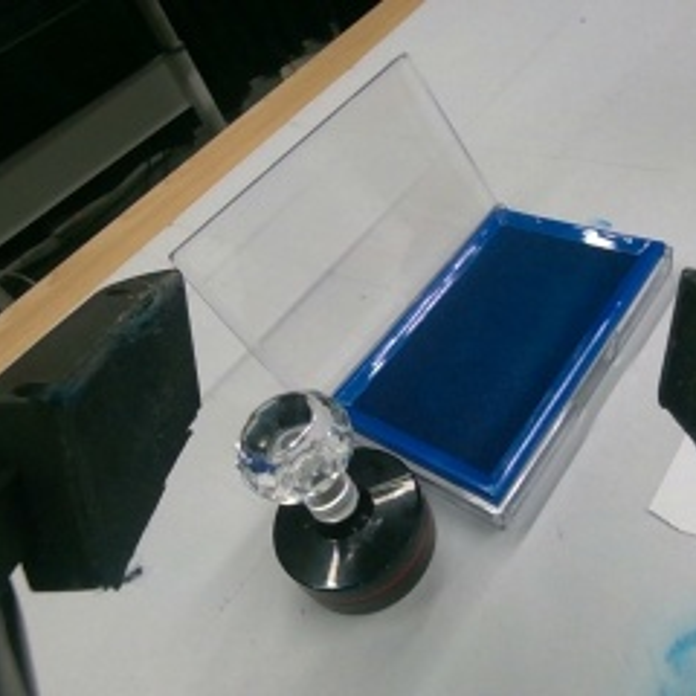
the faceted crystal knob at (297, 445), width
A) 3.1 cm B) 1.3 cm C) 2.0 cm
A
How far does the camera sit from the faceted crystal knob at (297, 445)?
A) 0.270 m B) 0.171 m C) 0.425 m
B
